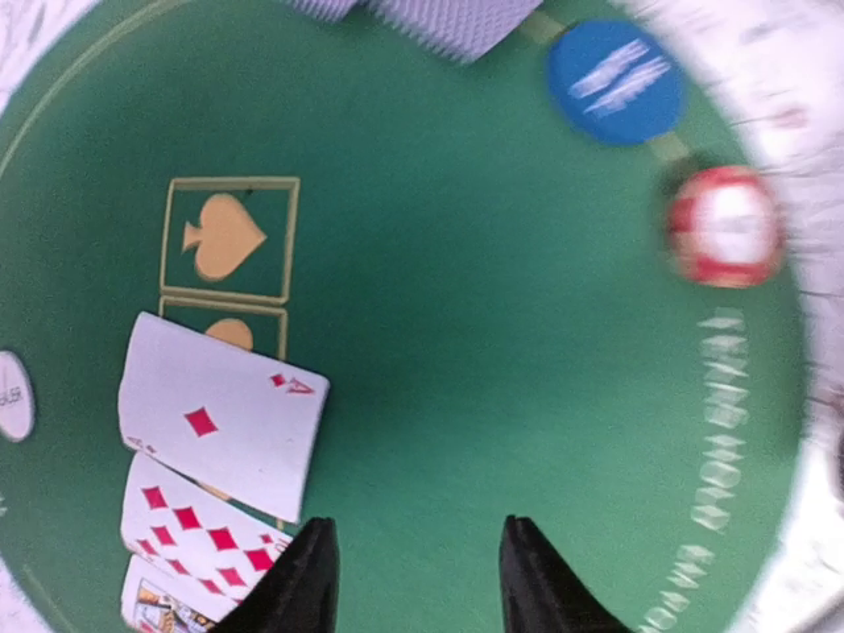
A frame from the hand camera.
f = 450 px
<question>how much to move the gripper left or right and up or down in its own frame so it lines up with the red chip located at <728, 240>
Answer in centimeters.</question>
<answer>right 10.2 cm; up 5.5 cm</answer>
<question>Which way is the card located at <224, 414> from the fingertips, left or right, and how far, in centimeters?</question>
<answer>left 7.2 cm</answer>
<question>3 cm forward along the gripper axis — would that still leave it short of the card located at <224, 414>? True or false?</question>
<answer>true</answer>
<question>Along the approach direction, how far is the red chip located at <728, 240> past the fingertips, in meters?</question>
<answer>0.059 m</answer>
